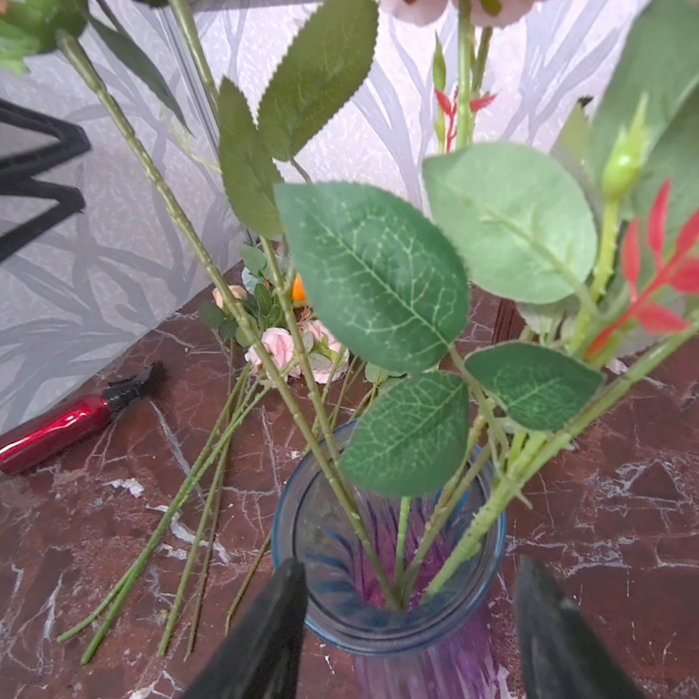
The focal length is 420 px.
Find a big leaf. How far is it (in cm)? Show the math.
Pixel: (381, 269)
Endpoints: (349, 183), (418, 370)
Apparent size = √((418 - 349)² + (370 - 183)²) = 199 px
True size ≈ 4.6 cm
Depth = focal length · true size / apparent size = 420 · 4.6 / 199 = 9.7 cm
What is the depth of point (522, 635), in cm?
8.9
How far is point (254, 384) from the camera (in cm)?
56.2
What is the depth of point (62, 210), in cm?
30.8
